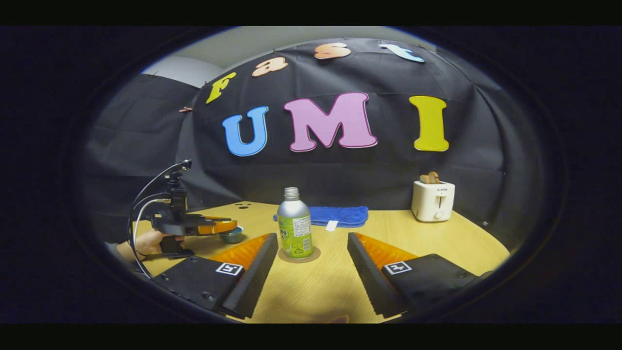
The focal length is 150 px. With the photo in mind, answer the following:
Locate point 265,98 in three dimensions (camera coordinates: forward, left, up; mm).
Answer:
(556, 225, 486)

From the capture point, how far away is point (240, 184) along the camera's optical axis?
799 millimetres

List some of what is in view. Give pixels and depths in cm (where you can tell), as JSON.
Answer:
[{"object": "wooden table", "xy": [437, 238]}, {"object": "teacup", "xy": [231, 236], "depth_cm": 32.7}, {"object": "round brown coaster", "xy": [311, 257], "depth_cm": 29.7}, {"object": "folded blue towel", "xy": [340, 215], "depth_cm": 54.4}, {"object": "white toaster", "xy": [433, 200], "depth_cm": 33.9}]

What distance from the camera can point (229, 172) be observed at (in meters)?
0.78

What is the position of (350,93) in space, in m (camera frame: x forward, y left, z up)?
(0.446, -0.153, 0.417)

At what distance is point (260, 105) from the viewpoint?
0.57m

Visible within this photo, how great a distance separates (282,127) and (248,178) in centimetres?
36.4

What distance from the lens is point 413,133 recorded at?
42.3cm

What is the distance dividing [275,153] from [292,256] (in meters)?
0.52

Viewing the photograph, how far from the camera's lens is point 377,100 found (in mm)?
423

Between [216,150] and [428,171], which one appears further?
[216,150]

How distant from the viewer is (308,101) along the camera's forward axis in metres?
0.51

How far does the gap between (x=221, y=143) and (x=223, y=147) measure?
32mm

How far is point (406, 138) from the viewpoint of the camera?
17.46 inches

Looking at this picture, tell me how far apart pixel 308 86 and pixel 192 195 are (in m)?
0.97

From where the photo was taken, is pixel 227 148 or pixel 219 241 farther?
pixel 227 148

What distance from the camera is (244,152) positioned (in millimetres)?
686

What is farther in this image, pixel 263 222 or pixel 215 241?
pixel 263 222
